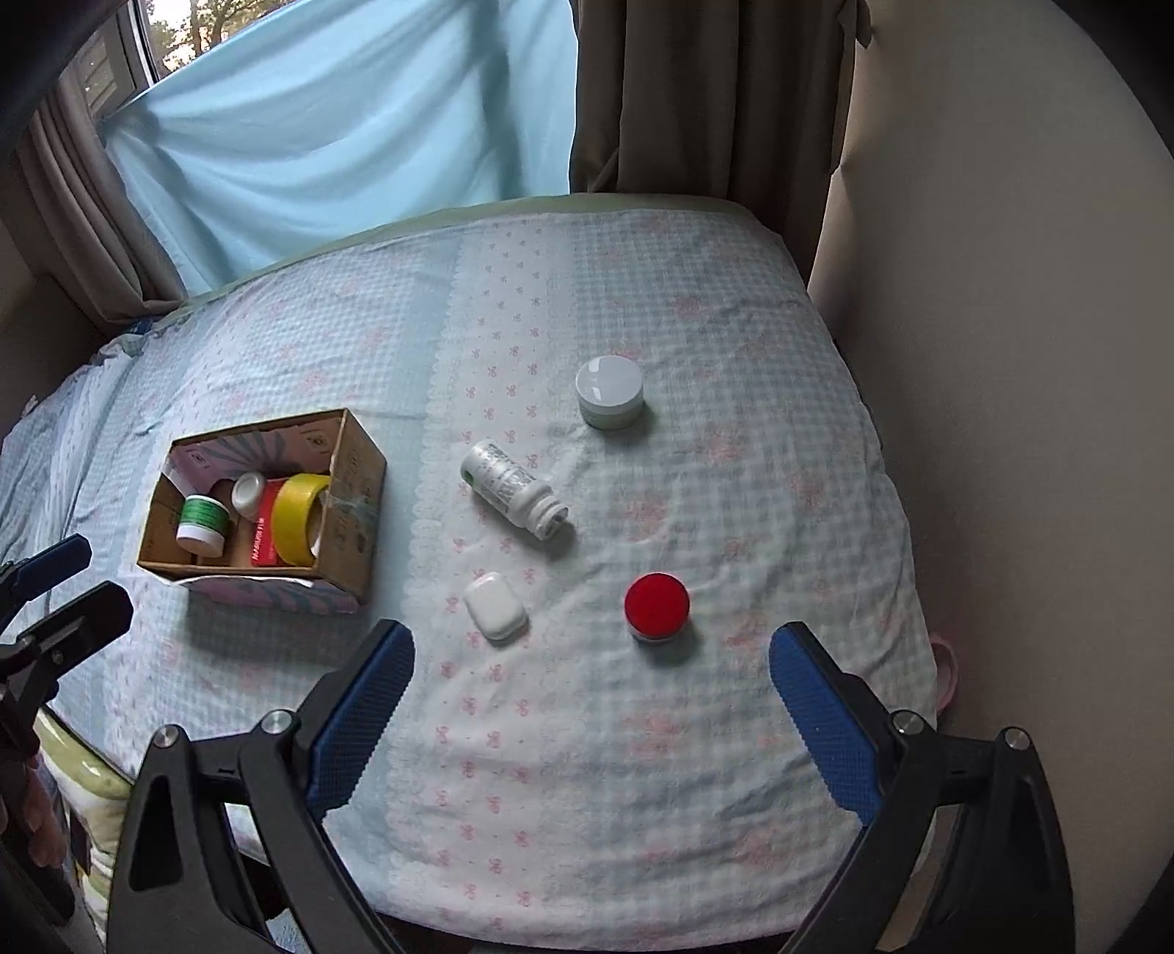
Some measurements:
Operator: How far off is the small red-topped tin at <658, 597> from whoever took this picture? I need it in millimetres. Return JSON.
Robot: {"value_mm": 348}
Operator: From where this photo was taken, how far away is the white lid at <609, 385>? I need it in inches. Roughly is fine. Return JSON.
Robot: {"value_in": 17}
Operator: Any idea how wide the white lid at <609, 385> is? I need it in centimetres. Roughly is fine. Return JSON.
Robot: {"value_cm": 7}
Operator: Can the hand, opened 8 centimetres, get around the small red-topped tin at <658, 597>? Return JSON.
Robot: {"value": true}
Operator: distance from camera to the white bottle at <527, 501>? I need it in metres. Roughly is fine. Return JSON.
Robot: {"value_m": 0.39}
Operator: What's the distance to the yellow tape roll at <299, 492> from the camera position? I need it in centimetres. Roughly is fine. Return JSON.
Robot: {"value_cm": 35}
